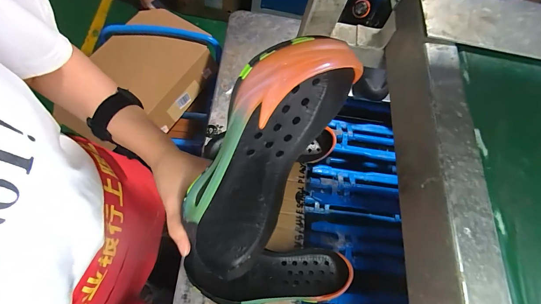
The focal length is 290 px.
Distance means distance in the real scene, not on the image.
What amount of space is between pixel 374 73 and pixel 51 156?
0.68m

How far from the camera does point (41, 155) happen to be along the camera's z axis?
0.21m

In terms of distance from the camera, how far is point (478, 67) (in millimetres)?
321

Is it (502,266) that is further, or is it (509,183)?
(509,183)

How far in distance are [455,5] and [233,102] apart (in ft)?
0.98

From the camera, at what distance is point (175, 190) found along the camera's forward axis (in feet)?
1.00

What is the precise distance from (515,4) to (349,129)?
0.43 m

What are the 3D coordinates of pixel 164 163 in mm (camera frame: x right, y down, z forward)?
(-121, 13, 320)

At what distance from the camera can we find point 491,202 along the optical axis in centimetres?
25.9

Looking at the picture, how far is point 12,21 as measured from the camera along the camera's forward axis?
0.804 ft

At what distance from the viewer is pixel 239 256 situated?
1.157 feet

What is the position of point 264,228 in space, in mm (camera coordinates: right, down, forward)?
(-8, 93, 347)

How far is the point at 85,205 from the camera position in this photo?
0.25 m

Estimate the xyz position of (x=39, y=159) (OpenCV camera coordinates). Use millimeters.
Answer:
(-171, 6, 205)

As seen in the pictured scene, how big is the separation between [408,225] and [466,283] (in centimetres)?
8.1

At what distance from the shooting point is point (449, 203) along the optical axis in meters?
0.25

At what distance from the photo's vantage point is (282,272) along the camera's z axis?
0.51 m

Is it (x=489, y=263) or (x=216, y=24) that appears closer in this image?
(x=489, y=263)

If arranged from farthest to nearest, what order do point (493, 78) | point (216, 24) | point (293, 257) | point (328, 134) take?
point (216, 24) → point (328, 134) → point (293, 257) → point (493, 78)

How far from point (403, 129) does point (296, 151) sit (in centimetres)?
13.8

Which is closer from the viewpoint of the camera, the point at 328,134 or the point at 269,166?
the point at 269,166

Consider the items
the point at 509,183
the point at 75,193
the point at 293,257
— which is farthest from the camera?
the point at 293,257

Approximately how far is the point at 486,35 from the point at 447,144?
0.506 feet
